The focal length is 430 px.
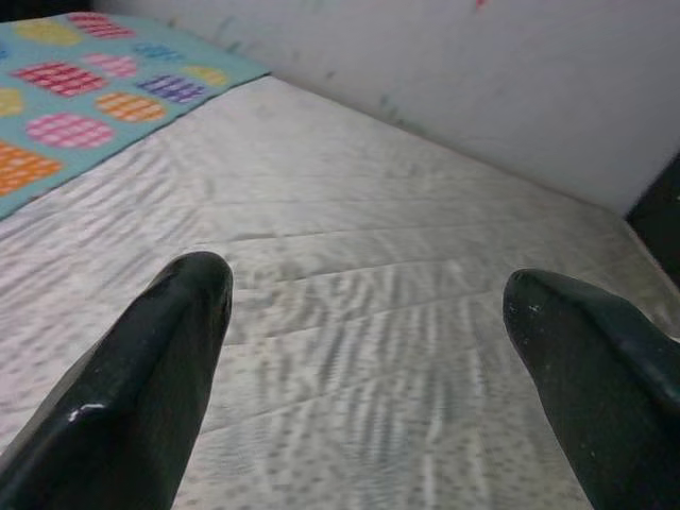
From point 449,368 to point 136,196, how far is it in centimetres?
53.8

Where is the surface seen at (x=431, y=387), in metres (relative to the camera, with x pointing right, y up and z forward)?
(0.112, -0.171, 0.559)

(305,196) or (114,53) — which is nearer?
(305,196)

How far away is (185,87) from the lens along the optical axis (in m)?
1.048

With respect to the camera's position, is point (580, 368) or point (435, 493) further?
point (435, 493)

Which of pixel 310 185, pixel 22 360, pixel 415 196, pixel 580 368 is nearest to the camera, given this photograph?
pixel 580 368

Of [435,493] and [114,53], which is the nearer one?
[435,493]

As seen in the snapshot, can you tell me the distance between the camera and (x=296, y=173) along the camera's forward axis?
89.6 centimetres

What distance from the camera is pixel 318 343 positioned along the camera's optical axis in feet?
1.823

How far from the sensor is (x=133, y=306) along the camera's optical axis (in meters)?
0.074

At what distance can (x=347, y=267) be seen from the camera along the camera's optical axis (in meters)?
0.704

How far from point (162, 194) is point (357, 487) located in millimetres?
524

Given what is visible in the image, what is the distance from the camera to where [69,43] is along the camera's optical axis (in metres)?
1.014

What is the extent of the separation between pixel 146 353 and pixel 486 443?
1.768 ft

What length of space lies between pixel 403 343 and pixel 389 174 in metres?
0.541

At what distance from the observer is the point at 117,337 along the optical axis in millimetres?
66

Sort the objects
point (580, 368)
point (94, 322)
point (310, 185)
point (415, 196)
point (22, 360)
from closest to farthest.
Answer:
point (580, 368), point (22, 360), point (94, 322), point (310, 185), point (415, 196)

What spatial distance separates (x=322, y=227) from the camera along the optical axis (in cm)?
77.0

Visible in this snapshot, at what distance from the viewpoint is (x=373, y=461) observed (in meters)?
0.451

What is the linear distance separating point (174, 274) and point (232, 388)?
416mm

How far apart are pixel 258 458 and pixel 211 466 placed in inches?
1.73

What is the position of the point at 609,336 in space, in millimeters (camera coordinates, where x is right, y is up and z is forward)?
(41, -13, 67)

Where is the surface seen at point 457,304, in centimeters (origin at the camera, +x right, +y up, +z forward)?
(18.8, -8.2, 72.4)
